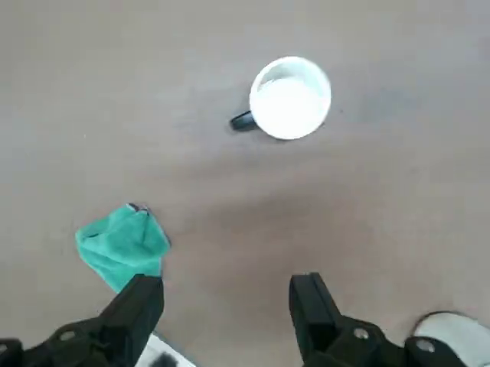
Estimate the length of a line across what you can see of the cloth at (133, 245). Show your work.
True size ≈ 12.2 cm
Edge pixels: (91, 267), (162, 230)
Size in pixels = √((162 − 91)² + (267 − 230)²) = 80 px
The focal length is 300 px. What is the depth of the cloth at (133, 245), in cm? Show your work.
Distance = focal length × true size ÷ size in pixels = 300 × 12.2 ÷ 80 = 45.8 cm
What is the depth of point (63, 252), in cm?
47.6
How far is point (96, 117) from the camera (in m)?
0.433
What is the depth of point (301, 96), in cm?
41.9
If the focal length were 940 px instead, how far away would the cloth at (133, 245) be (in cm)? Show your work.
Distance = focal length × true size ÷ size in pixels = 940 × 12.2 ÷ 80 = 143.3 cm
